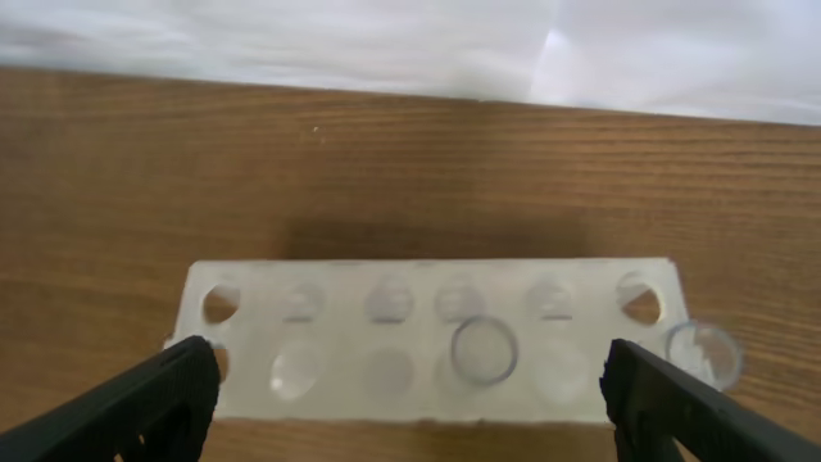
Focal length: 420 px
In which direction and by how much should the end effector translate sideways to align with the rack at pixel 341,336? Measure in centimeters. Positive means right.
-2.7
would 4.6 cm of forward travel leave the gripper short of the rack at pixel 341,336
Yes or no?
No.
